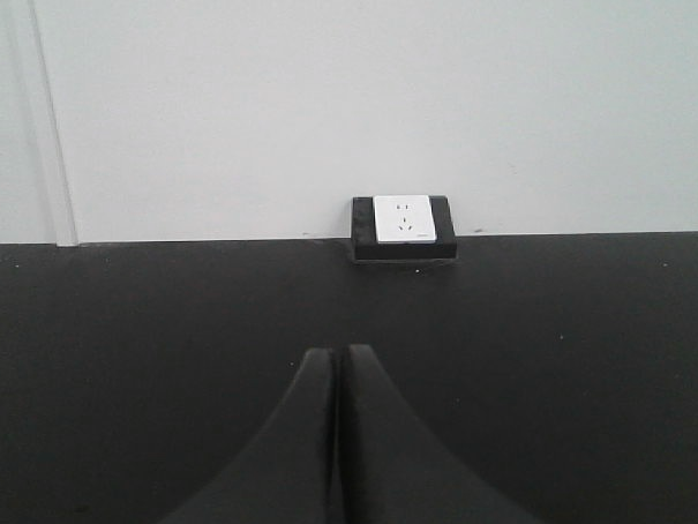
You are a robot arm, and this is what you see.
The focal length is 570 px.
The depth of pixel [58, 462] is 44.8 centimetres.
In this image, the depth of pixel [336, 64] is roughly 77.6 centimetres.
Given pixel [639, 341] and pixel [676, 104], the farther one from the lens is pixel [676, 104].
distance from pixel [336, 64] to pixel [591, 87] is roughly 36.5 centimetres
Pixel [54, 259] sits 79.8 centimetres from the camera.
